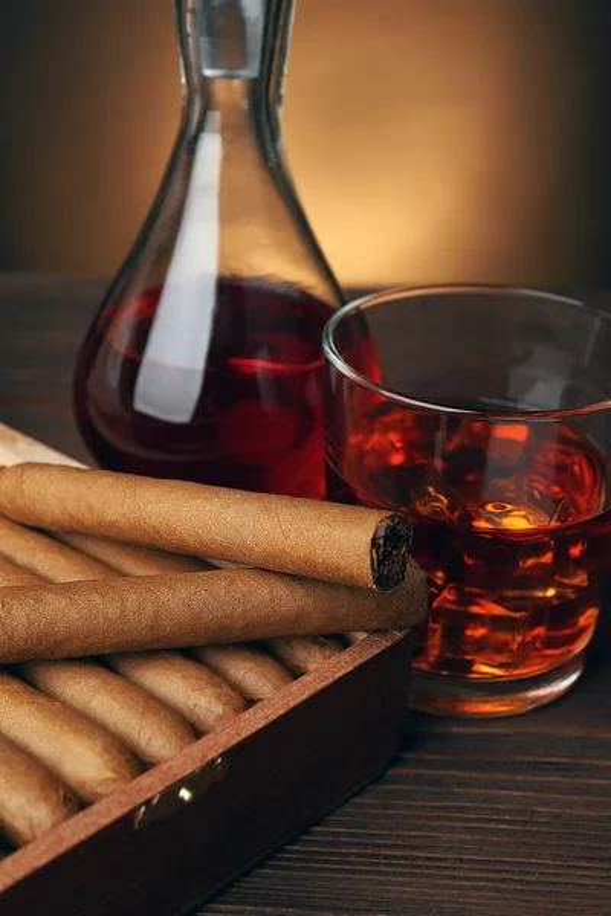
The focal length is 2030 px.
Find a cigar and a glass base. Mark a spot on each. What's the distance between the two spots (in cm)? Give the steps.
Cigar: pixel (214, 657), depth ≈ 54.9 cm
Glass base: pixel (491, 692), depth ≈ 59.3 cm
Offset across the image ≈ 8.0 cm
Depth offset = 59.3 − 54.9 = 4.4 cm
Straight-line distance = √(offset across the image² + depth offset²) = √(8.0² + 4.4²) = 9.1 cm
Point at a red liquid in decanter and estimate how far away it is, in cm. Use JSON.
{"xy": [210, 391], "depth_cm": 62.3}
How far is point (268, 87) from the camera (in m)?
0.63
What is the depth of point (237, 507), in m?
0.55
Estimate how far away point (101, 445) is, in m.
0.65
